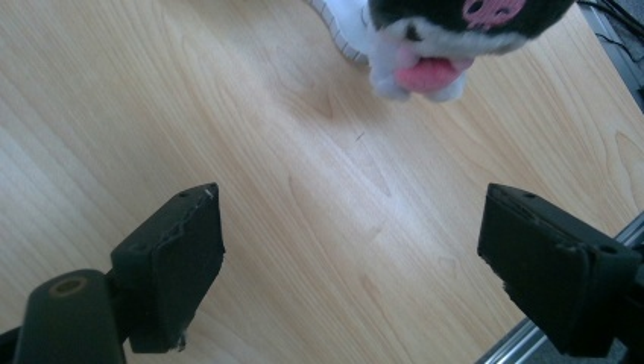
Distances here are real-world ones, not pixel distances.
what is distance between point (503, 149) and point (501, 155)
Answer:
0.005 m
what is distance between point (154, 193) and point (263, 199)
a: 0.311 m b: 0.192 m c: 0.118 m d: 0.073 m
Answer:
d
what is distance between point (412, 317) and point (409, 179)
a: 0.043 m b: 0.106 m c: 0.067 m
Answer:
b
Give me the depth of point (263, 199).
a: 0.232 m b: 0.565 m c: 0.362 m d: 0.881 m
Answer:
a
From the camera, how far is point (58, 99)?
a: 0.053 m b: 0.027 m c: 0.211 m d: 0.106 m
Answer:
c
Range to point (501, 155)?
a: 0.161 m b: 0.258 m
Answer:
b
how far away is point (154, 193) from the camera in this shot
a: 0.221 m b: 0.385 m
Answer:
a
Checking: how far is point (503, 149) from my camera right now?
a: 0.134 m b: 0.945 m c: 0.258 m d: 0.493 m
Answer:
c
